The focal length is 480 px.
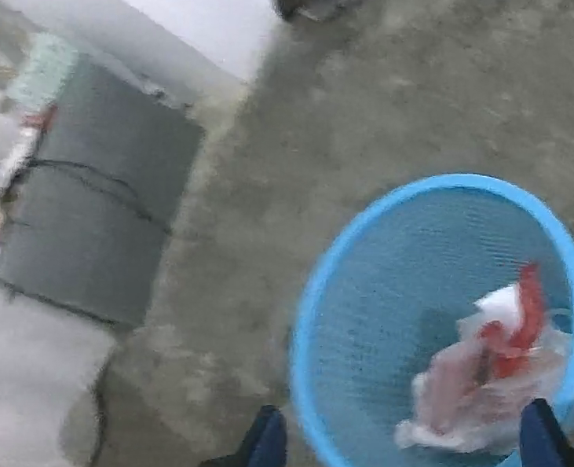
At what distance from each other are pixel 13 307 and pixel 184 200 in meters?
0.529

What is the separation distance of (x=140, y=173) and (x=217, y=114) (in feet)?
0.945

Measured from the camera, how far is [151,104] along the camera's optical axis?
3.950 feet

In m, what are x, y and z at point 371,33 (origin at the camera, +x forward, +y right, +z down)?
(0.941, 0.155, -0.420)

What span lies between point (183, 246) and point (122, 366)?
352 millimetres

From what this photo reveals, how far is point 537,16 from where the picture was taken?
638 mm

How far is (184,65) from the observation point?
1.216m

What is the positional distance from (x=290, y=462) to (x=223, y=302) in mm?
361

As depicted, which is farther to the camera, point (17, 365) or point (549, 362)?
point (17, 365)

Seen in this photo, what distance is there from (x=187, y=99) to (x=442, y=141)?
86.7 centimetres

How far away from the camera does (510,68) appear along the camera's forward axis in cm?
63.4

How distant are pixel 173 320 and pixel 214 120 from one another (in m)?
0.570

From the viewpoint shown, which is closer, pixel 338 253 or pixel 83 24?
pixel 338 253

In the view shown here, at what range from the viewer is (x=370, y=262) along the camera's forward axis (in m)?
0.433

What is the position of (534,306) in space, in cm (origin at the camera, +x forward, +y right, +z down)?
(37.1, 21.0, 6.0)

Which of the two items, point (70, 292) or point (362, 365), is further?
point (70, 292)

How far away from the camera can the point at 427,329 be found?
0.489m

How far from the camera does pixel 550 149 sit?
533 millimetres

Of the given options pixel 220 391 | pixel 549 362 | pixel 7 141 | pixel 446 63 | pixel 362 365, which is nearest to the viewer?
pixel 549 362

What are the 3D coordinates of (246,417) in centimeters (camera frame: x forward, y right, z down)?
(75.0, -7.5, 29.5)

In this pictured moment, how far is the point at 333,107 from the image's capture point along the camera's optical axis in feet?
2.994

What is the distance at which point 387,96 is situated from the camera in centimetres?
81.1

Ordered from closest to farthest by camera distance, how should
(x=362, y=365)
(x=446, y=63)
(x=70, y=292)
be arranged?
1. (x=362, y=365)
2. (x=446, y=63)
3. (x=70, y=292)
